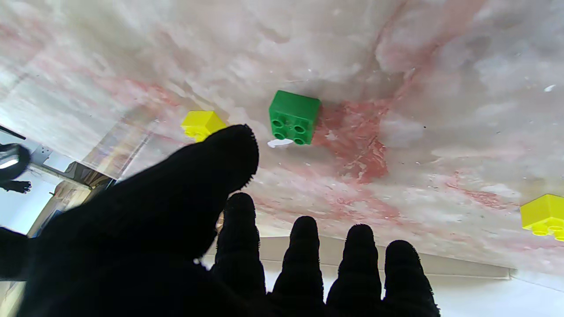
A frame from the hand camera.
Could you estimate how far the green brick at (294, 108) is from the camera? ~16.7 centimetres
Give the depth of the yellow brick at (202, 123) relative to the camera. ~21.6 centimetres
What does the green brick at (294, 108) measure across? ~3.4 centimetres
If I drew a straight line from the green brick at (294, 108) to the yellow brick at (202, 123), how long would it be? ~9.4 centimetres
